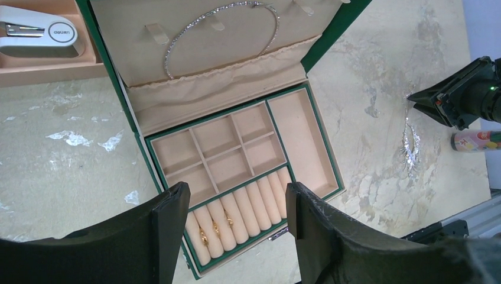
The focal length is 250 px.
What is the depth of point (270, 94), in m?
0.325
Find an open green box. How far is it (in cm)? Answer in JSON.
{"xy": [337, 23], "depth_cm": 26.6}
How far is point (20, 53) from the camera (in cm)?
23.6
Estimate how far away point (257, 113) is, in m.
0.325
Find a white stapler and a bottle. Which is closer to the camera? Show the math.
White stapler: pixel (35, 32), depth ≈ 23.2 cm
Bottle: pixel (475, 141), depth ≈ 51.4 cm
Comparison: 23.2 < 51.4
Closer to the camera: white stapler
